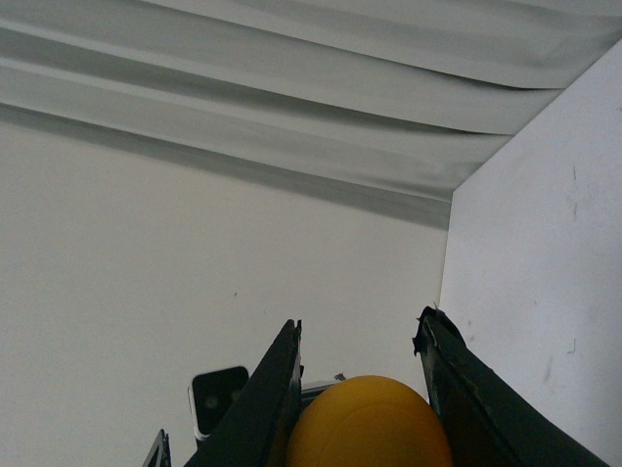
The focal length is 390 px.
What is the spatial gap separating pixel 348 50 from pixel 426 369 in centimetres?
48.7

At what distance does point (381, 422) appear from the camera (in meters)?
0.078

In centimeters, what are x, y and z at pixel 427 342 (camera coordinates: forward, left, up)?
(8.5, -2.6, -2.4)

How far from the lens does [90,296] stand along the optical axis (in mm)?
781

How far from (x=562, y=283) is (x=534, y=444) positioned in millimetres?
483

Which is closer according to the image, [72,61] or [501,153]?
[72,61]

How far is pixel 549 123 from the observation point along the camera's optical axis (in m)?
0.555

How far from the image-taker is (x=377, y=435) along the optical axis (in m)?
0.077

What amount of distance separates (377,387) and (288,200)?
0.780 metres

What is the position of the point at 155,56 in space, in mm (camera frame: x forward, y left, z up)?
(554, 222, 252)

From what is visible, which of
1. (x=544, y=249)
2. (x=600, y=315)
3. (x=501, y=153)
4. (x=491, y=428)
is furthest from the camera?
(x=501, y=153)

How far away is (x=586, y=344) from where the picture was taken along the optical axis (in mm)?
404

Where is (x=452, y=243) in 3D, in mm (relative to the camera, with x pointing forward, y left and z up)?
(824, -300, -21)

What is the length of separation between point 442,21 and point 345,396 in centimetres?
47.4

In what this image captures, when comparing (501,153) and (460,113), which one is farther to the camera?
(501,153)

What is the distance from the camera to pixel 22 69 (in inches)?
25.35

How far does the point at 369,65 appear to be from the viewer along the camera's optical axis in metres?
0.516

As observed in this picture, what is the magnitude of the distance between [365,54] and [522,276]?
373mm

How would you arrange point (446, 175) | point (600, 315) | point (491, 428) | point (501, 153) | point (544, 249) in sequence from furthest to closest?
point (446, 175) > point (501, 153) > point (544, 249) > point (600, 315) > point (491, 428)

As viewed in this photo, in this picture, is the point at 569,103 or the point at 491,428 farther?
the point at 569,103

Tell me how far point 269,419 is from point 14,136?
3.332 feet

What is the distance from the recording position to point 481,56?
485 millimetres

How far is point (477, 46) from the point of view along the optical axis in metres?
0.471
